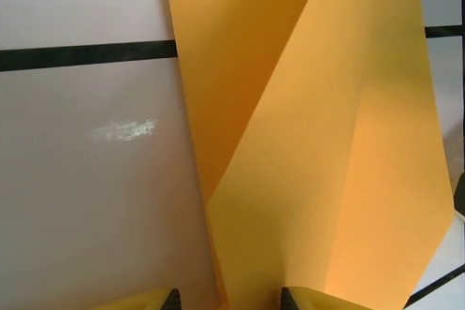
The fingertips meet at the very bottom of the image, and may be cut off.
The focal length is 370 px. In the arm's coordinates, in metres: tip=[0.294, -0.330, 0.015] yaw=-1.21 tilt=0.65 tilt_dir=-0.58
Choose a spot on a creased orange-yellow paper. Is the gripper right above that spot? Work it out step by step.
Creased orange-yellow paper: pixel (314, 230)
Going straight down, the gripper lands at: (230, 302)
Offset right in the image ≈ 0.025 m
Offset up in the image ≈ 0.016 m
Image right, in the arm's axes = (cos(yaw), sin(yaw)) = (cos(-1.21), sin(-1.21)) = (0.353, -0.936)
Image up, in the arm's axes = (-sin(yaw), cos(yaw)) = (0.936, 0.353)
Move = offset right · image right + offset up · image up = 0.025 · (0.353, -0.936) + 0.016 · (0.936, 0.353) = (0.024, -0.018) m
New position = tip + move = (0.294, -0.330) + (0.024, -0.018) = (0.318, -0.348) m
Distance to move = √(0.024² + (-0.018)²) = 0.030 m
Lined up (within 0.02 m)? 0.030 ≥ 0.02, so no
